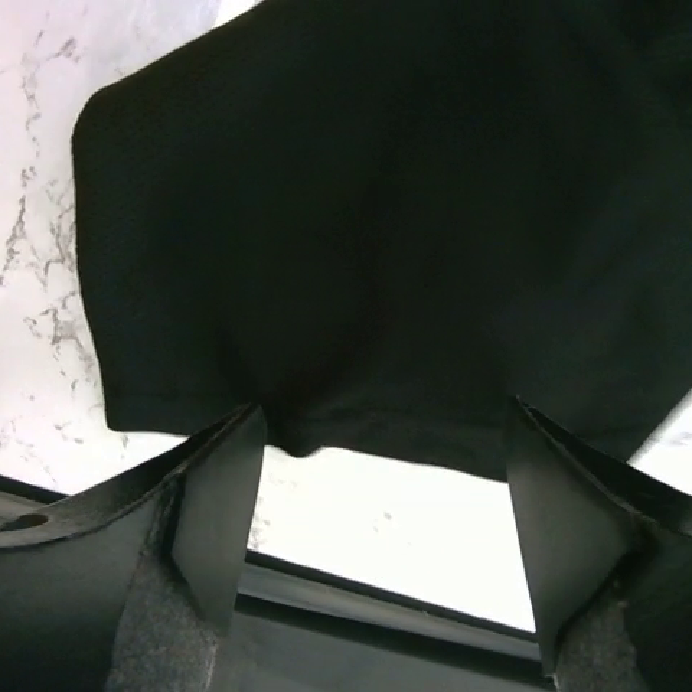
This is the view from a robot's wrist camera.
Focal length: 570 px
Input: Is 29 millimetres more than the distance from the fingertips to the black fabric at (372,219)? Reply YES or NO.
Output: NO
